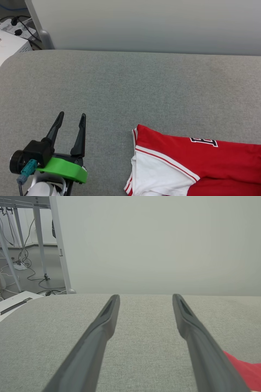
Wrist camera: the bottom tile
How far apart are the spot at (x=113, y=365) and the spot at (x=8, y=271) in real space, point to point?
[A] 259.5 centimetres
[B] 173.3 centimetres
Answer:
B
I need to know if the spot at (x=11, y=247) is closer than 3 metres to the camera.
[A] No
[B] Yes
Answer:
B
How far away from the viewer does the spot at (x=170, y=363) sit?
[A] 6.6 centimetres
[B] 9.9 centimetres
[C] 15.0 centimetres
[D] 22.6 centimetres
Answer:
D
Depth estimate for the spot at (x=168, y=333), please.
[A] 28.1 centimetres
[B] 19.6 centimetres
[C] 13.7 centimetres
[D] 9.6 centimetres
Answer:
A
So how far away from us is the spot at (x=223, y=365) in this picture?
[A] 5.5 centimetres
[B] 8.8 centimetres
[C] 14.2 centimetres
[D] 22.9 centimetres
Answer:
A
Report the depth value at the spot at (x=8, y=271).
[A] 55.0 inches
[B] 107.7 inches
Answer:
A
